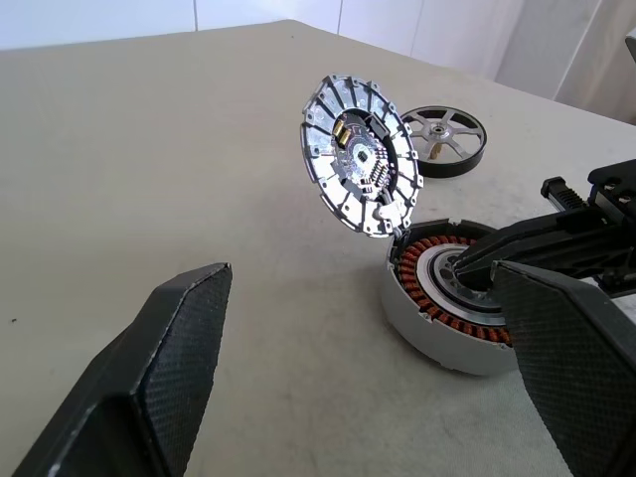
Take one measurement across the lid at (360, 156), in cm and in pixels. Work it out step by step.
Real size ≈ 8.1 cm
Endpoints: (338, 75), (382, 236)
Size in the image = sqrt((382 - 338)^2 + (236 - 75)^2) = 167 px
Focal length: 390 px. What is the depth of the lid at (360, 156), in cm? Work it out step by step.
Distance = focal length * real size / size in the image = 390 * 8.1 / 167 = 18.9 cm
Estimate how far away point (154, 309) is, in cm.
7.2
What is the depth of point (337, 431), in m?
0.15
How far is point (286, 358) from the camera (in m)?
0.18
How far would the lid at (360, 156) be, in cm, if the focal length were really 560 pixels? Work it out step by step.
Distance = focal length * real size / size in the image = 560 * 8.1 / 167 = 27.2 cm
